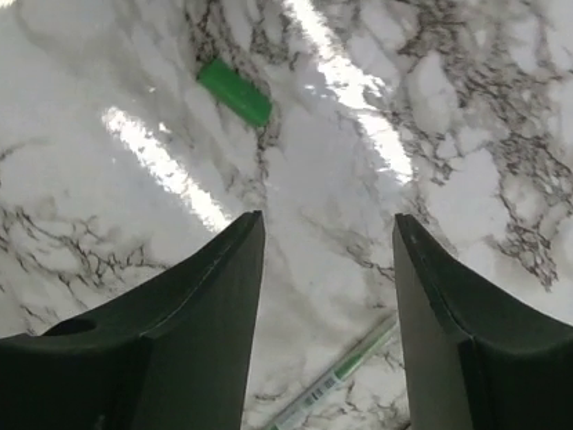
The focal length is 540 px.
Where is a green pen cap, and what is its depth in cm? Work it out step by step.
Location: (234, 91)
Edges: (202, 65), (268, 118)
Apparent size = √((268 - 202)² + (118 - 65)²) = 85 px
Physical size ≈ 3.2 cm
Distance = focal length · physical size / apparent size = 540 · 3.2 / 85 = 20.3 cm
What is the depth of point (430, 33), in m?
0.230
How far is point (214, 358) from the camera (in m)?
0.097
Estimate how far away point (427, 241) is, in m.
0.120
